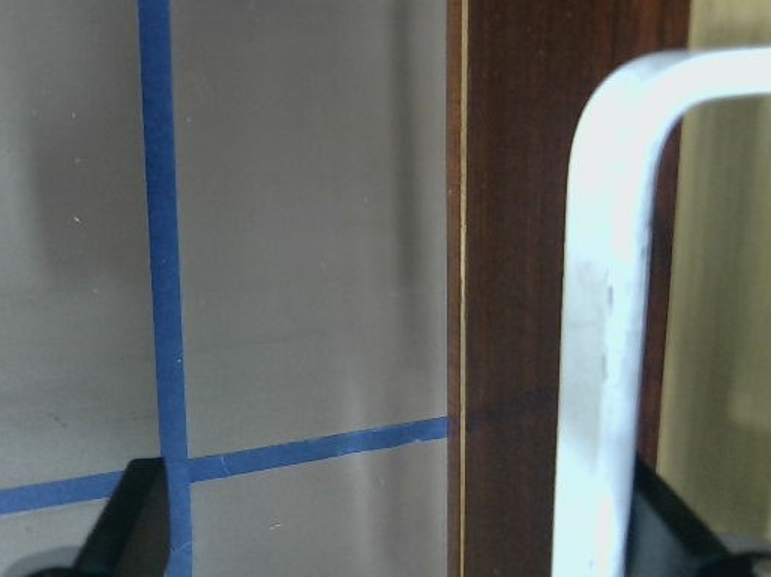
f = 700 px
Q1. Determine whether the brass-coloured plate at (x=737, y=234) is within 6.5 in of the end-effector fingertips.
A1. yes

